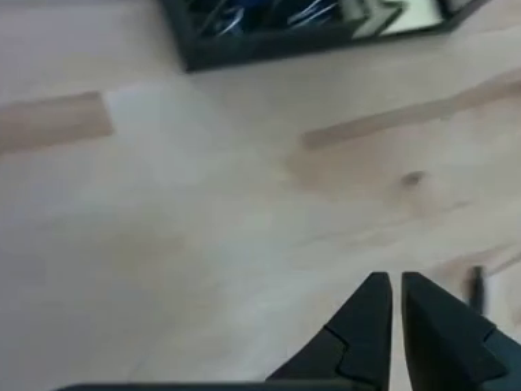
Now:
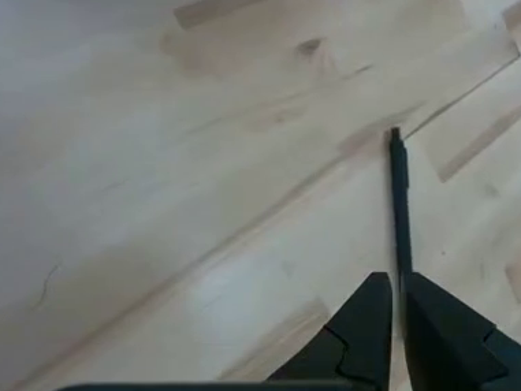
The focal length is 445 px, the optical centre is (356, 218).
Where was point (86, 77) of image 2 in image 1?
[218, 185]
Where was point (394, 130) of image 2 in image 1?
[477, 268]
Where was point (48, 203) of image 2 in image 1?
[158, 295]
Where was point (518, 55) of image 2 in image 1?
out of view
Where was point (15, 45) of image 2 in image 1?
[169, 151]
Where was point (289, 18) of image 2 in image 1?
[400, 151]
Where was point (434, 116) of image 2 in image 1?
[517, 258]
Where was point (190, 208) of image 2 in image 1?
[277, 319]
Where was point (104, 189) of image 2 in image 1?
[207, 289]
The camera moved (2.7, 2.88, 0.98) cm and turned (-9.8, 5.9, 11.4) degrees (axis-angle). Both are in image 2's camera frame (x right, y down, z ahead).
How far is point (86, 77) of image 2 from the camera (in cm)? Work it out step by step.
Match in image 1: (218, 185)
Lens distortion: small
With the camera's turn undone = (218, 185) rotated by (9.8, -5.9, -11.4) degrees = (150, 139)
Disparity in x = 150 − 86 = 64 px
Pixels from centre = 150 − 356 = -206 px
Depth = (focal length × move right − pixels from centre × move ahead) ÷ disparity = (445 × 2.7 − (-206) × 0.98) ÷ 64 = (1201.5 − (-201.88)) ÷ 64 = 1403.38 ÷ 64 = 21.9 cm
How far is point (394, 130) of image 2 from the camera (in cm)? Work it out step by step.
Match in image 1: (477, 268)
Lens distortion: small
With the camera's turn undone = (477, 268) rotated by (9.8, -5.9, -11.4) degrees = (429, 172)
Disparity in y = 172 − 130 = 42 px
Pixels from centre = 172 − 218 = -46 px
Depth = (focal length × move down − pixels from centre × move ahead) ÷ disparity = (445 × 2.88 − (-46) × 0.98) ÷ 42 = (1281.6 − (-45.08)) ÷ 42 = 1326.68 ÷ 42 = 31.6 cm
